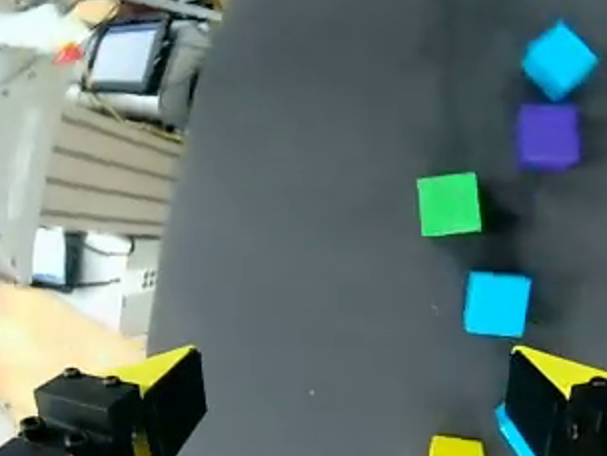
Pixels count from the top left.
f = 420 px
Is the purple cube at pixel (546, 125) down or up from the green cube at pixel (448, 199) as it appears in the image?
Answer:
up
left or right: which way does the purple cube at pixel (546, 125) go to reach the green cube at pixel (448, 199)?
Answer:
left
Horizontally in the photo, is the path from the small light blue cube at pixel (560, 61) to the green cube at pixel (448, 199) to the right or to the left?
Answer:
left
